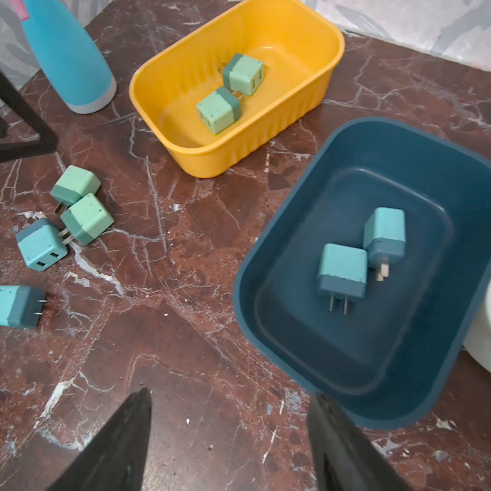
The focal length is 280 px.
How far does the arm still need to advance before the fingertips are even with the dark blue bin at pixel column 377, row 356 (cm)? 12.6 cm
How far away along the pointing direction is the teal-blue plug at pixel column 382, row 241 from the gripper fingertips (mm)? 168 mm
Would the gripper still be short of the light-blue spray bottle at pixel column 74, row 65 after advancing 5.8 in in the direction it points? yep
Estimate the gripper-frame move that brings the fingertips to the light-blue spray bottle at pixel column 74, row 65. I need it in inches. 8.1 in left; 4.9 in up; 14.2 in forward
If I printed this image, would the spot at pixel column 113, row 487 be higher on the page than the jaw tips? nope
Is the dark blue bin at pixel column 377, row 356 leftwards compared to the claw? nope
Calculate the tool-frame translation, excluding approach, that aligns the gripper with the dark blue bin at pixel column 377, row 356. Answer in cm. 13.8 cm right; 11.2 cm down
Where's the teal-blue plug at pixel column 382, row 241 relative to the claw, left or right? right
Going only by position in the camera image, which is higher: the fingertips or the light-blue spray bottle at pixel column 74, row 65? the light-blue spray bottle at pixel column 74, row 65
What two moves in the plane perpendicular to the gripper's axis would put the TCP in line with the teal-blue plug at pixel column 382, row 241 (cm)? 14.1 cm right; 2.1 cm down
